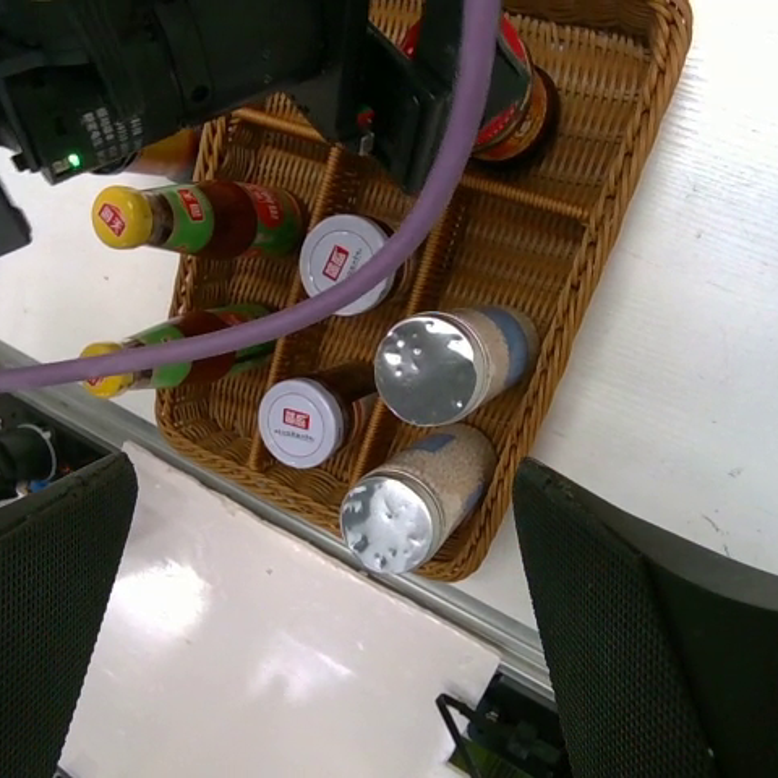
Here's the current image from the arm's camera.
Operator: fingertips to the brown wicker tray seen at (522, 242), forward component along the gripper's axis only?
1: 62 millimeters
2: 279 millimeters
3: 132 millimeters
Robot: 2
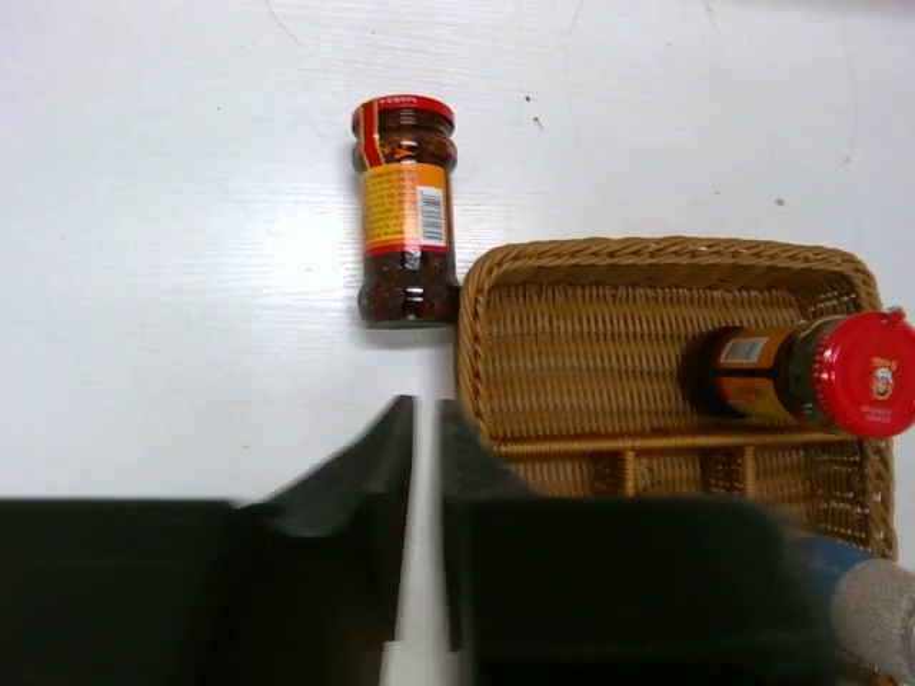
Operator: fingertips to the brown wicker tray seen at (576, 327), forward component along the gripper's axis only?
1: 185 millimeters
2: 405 millimeters
3: 886 millimeters
4: 84 millimeters
Robot: 1
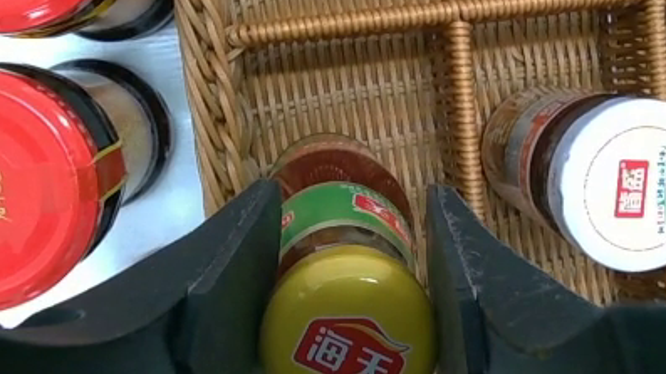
Operator: fingertips to the white-lidded jar seen at (618, 170), forward component along the gripper's axis only?
1: 102 millimeters
2: 50 millimeters
Robot: 2
